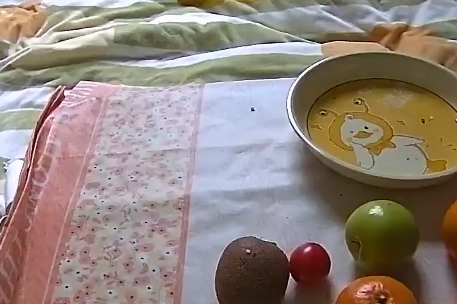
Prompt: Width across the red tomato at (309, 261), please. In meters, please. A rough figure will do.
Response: 0.03

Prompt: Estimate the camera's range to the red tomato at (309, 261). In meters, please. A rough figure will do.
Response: 0.36

